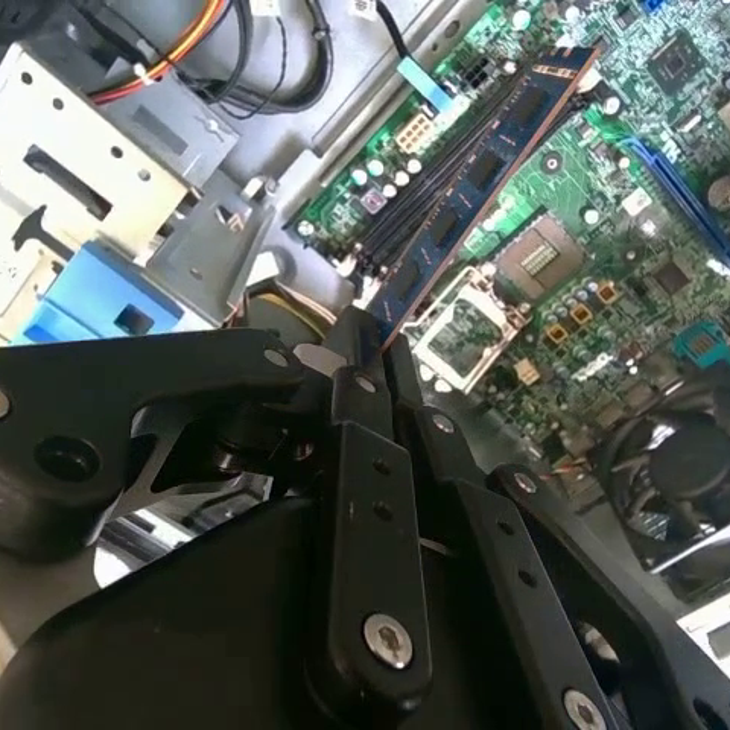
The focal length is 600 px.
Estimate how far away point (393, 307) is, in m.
0.153
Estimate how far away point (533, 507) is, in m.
0.109
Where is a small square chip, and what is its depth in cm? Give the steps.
Location: (674, 64)
Edge pixels: (660, 47), (690, 78)
Span in the image = sqrt((690 - 660)^2 + (78 - 47)^2) = 43 px
True span ≈ 2.2 cm
Depth = focal length * true span / span in the image = 600 * 2.2 / 43 = 30.7 cm
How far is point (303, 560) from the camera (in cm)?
7.8
